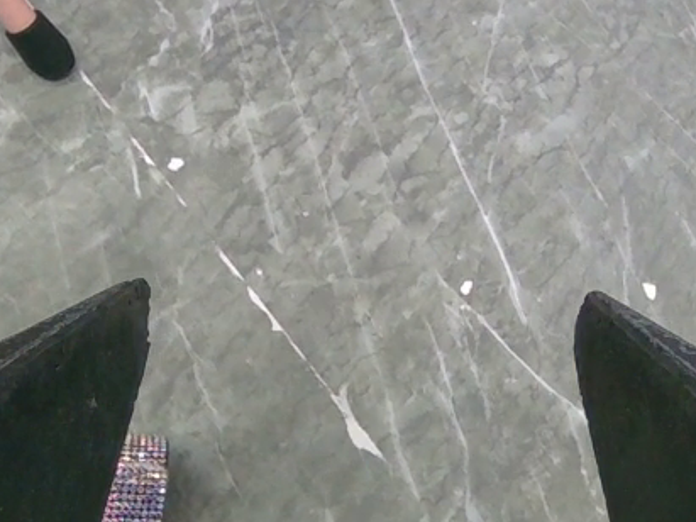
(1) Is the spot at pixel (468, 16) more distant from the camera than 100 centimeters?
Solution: No.
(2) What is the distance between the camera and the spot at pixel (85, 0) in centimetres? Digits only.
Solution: 34.5
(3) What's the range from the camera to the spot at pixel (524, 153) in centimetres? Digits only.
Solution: 38.8
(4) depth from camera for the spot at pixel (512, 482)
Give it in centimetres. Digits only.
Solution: 30.8
